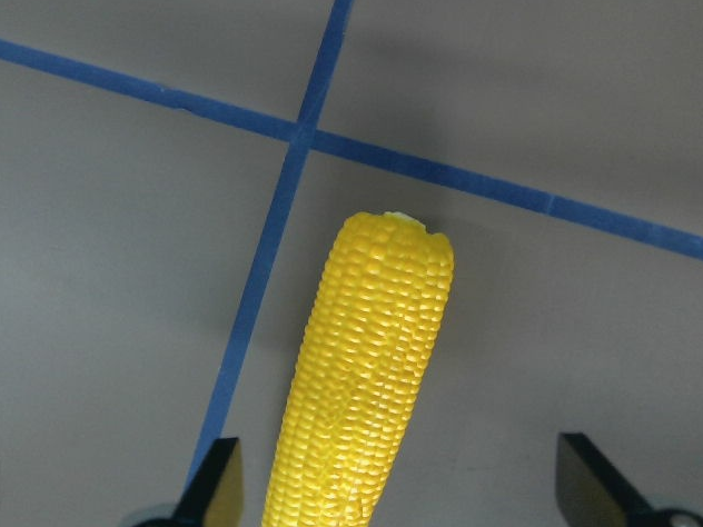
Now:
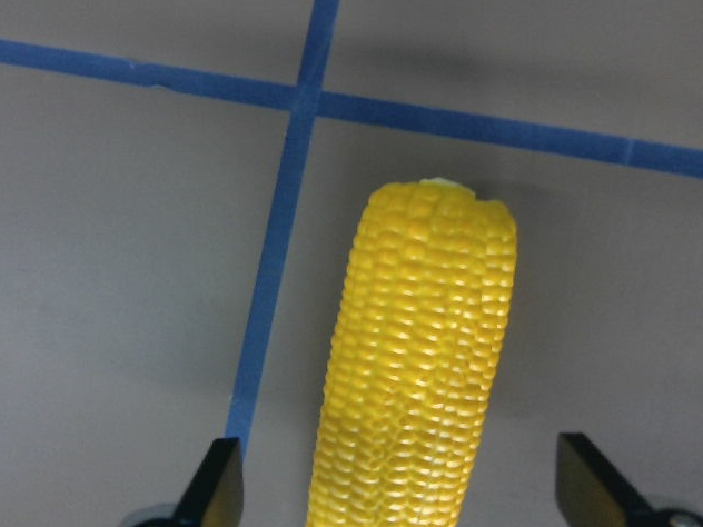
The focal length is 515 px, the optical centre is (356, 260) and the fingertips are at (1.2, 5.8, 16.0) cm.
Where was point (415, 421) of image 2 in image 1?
[361, 393]
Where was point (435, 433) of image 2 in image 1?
[376, 403]
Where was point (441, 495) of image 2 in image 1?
[376, 452]
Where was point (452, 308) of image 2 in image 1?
[396, 312]
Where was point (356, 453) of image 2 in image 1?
[315, 414]
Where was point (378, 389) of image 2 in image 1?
[336, 368]
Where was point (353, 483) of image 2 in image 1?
[311, 437]
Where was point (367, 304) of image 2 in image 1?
[334, 303]
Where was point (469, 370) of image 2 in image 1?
[406, 360]
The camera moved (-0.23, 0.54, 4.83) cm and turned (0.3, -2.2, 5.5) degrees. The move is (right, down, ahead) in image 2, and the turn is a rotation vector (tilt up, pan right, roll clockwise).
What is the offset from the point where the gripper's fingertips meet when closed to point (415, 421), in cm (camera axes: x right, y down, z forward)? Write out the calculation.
Same point in image 1: (361, 393)
Lens distortion: small
With the camera's turn undone = (361, 393) rotated by (-0.3, 2.2, -5.5) degrees = (394, 394)
Parallax in y = 394 − 421 = -27 px
Pixels from centre = 394 − 260 = 134 px
Depth = (focal length × move down − pixels from centre × move ahead) ÷ parallax = (515 × 0.54 − 134 × 4.83) ÷ (-27) = (278.1 − 647.22) ÷ (-27) = -369.12 ÷ (-27) = 13.7 cm
Right of the camera = (x − centre x) × depth ÷ focal length = (415 − 356) × 13.7 ÷ 515 = 1.6 cm
Down from the camera = (y − centre y) × depth ÷ focal length = (421 − 260) × 13.7 ÷ 515 = 4.3 cm
Offset = (right, down, depth) − fingertips = (1.6, 4.3, 13.7) − (1.2, 5.8, 16.0) = (0.4, -1.5, -2.3) cm
Between the fingers? maybe
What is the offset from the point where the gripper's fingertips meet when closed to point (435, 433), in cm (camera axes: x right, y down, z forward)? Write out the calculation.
Same point in image 1: (376, 403)
Lens distortion: small
With the camera's turn undone = (376, 403) rotated by (-0.3, 2.2, -5.5) degrees = (410, 403)
Parallax in y = 403 − 433 = -30 px
Pixels from centre = 403 − 260 = 143 px
Depth = (focal length × move down − pixels from centre × move ahead) ÷ parallax = (515 × 0.54 − 143 × 4.83) ÷ (-30) = (278.1 − 690.69) ÷ (-30) = -412.59 ÷ (-30) = 13.8 cm
Right of the camera = (x − centre x) × depth ÷ focal length = (435 − 356) × 13.8 ÷ 515 = 2.1 cm
Down from the camera = (y − centre y) × depth ÷ focal length = (433 − 260) × 13.8 ÷ 515 = 4.6 cm
Offset = (right, down, depth) − fingertips = (2.1, 4.6, 13.8) − (1.2, 5.8, 16.0) = (0.9, -1.2, -2.2) cm
Between the fingers? maybe
